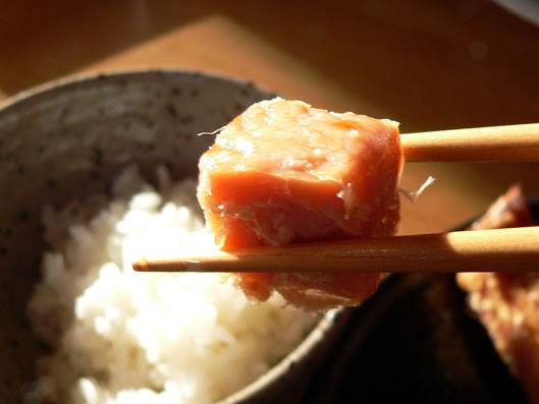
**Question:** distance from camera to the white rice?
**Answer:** 304 mm

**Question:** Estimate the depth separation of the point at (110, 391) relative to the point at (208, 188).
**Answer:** 71 mm

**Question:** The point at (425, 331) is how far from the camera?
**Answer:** 326 mm

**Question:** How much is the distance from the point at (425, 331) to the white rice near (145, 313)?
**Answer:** 82 mm

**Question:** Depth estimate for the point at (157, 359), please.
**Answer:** 295 mm

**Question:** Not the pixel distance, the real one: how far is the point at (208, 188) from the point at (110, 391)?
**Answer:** 95 mm

